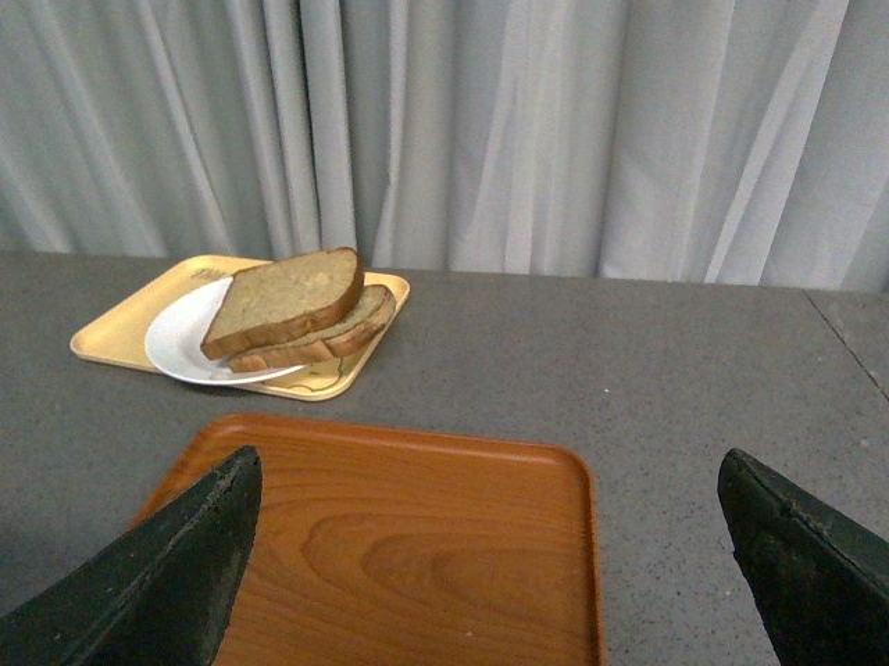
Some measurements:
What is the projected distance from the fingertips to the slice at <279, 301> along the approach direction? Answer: Approx. 36.1 cm.
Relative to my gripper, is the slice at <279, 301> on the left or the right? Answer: My answer: left.
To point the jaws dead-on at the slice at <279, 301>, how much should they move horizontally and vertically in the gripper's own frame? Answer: It's 15.4 cm to the left and 14.5 cm down.
